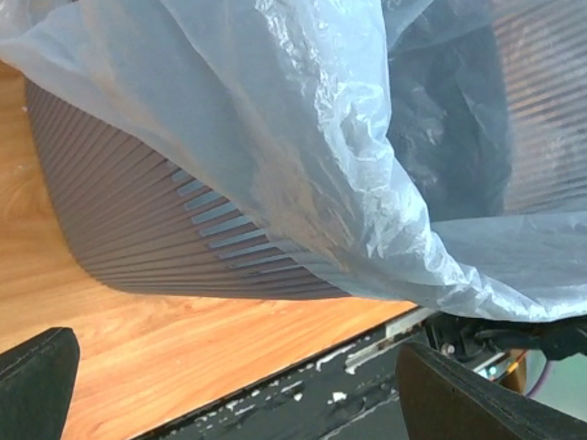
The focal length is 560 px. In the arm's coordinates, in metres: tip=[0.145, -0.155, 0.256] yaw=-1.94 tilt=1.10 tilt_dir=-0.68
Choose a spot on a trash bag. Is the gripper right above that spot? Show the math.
Trash bag: at (483, 129)
Where the gripper would land: (43, 351)
Error right in the image ≈ 0.185 m
Error up in the image ≈ 0.124 m
Image right, in the arm's axes = (cos(yaw), sin(yaw)) = (cos(-1.94), sin(-1.94)) = (-0.361, -0.933)
Image up, in the arm's axes = (-sin(yaw), cos(yaw)) = (0.933, -0.361)
Move = error right * image right + error up * image up = 0.185 * (-0.361, -0.933) + 0.124 * (0.933, -0.361) = (0.049, -0.217) m
Target = tip + move = (0.145, -0.155) + (0.049, -0.217) = (0.194, -0.372) m
Distance to move = sqrt(0.049^2 + (-0.217)^2) = 0.222 m
Lined up (within 0.02 m)? 0.222 >= 0.02, so no
